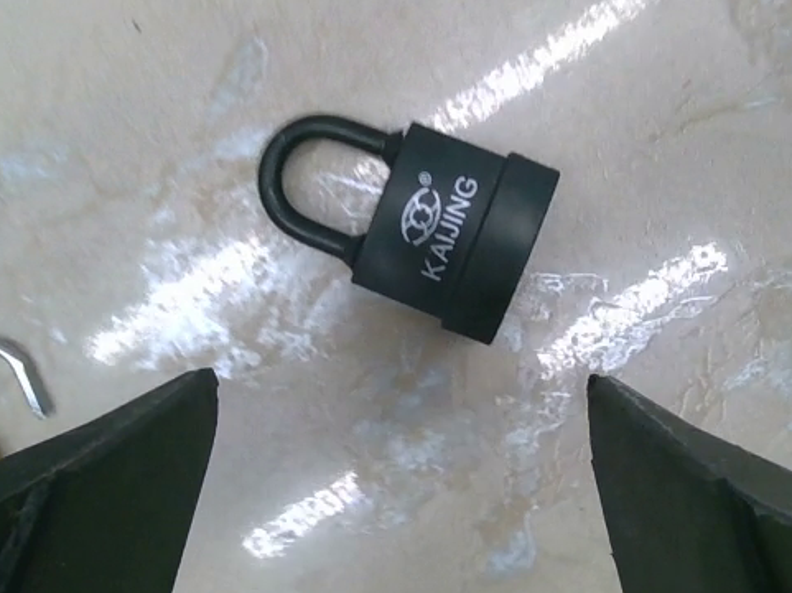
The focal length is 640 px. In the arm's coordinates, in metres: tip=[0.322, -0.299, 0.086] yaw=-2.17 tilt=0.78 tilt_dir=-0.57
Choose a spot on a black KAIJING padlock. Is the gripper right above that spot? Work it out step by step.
Black KAIJING padlock: at (445, 247)
Where the gripper would land: (415, 336)
Offset right in the picture: about 0.010 m
Offset up in the picture: about 0.031 m
Picture right, in the arm's axes = (cos(yaw), sin(yaw)) = (cos(-2.17), sin(-2.17)) = (-0.564, -0.826)
Picture up, in the arm's axes = (-sin(yaw), cos(yaw)) = (0.826, -0.564)
Move = offset right * picture right + offset up * picture up = 0.010 * (-0.564, -0.826) + 0.031 * (0.826, -0.564) = (0.020, -0.026) m
Target = tip + move = (0.322, -0.299) + (0.020, -0.026) = (0.342, -0.325) m
Length of the move = sqrt(0.020^2 + (-0.026)^2) = 0.033 m
Lined up (within 0.02 m)? 0.033 >= 0.02, so no
